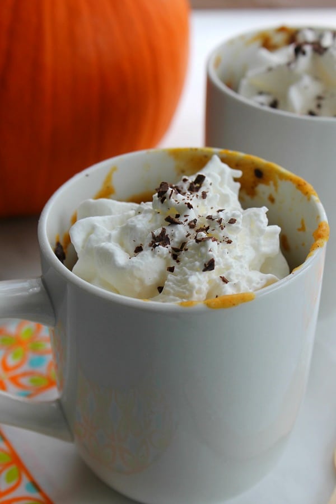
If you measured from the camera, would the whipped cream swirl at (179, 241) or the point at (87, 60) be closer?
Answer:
whipped cream swirl at (179, 241)
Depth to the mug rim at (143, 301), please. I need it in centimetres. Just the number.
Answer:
27.7
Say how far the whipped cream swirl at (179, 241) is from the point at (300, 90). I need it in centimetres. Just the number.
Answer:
13.1
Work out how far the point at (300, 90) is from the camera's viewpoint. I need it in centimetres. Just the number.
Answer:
41.2
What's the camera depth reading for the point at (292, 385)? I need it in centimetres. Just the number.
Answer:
30.6
